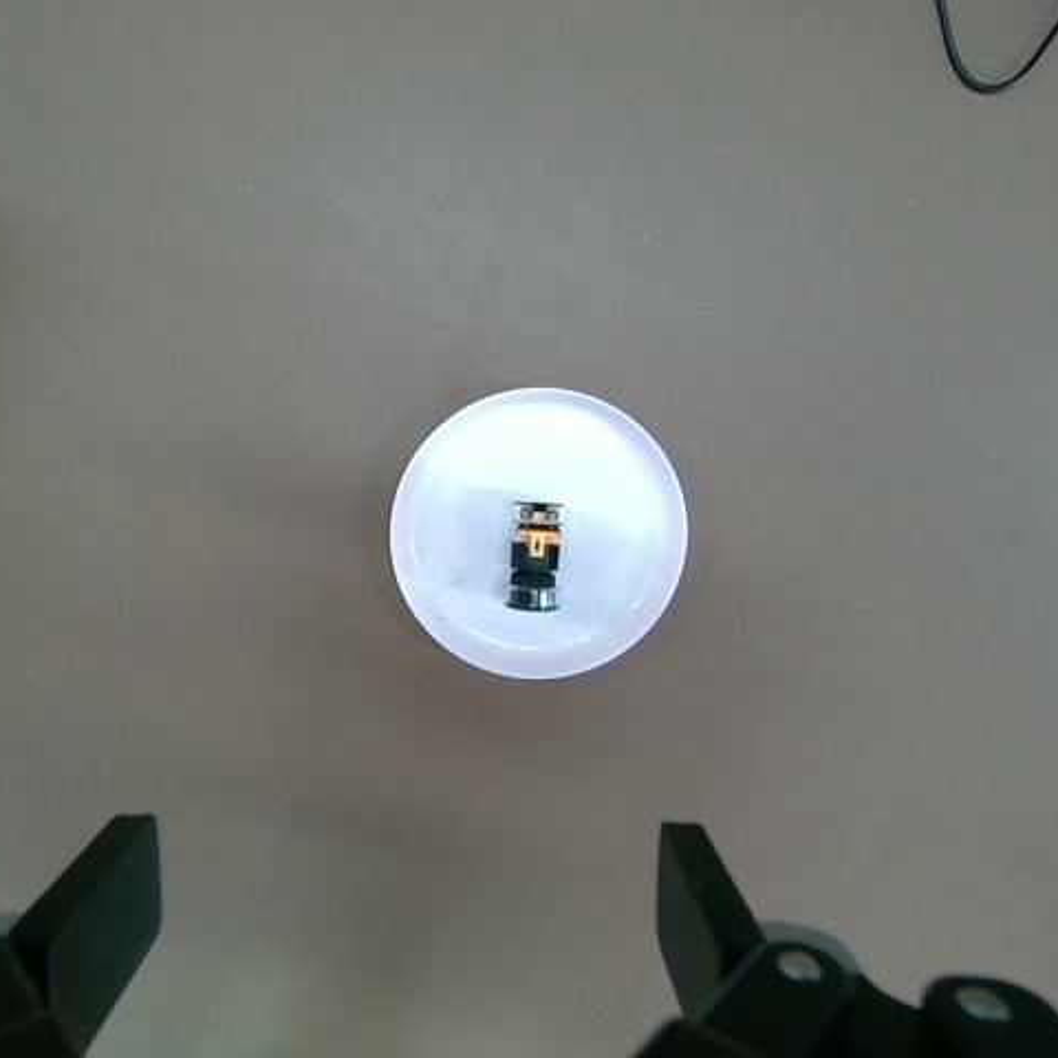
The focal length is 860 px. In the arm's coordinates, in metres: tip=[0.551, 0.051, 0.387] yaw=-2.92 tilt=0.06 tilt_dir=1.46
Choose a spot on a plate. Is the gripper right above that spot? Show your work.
Plate: at (444, 549)
Where the gripper would land: (460, 524)
Gap right in the picture ~ -0.011 m
Gap up in the picture ~ -0.016 m
Picture right, in the arm's axes = (cos(yaw), sin(yaw)) = (cos(-2.92), sin(-2.92)) = (-0.976, -0.220)
Picture up, in the arm's axes = (-sin(yaw), cos(yaw)) = (0.220, -0.976)
Move = gap right * picture right + gap up * picture up = -0.011 * (-0.976, -0.220) + (-0.016) * (0.220, -0.976) = (0.007, 0.018) m
Goal = tip + move = (0.551, 0.051) + (0.007, 0.018) = (0.558, 0.069) m
Length of the move = sqrt(0.007**2 + 0.018**2) = 0.019 m
Lined up (within 0.02 m)? 0.019 < 0.02, so yes
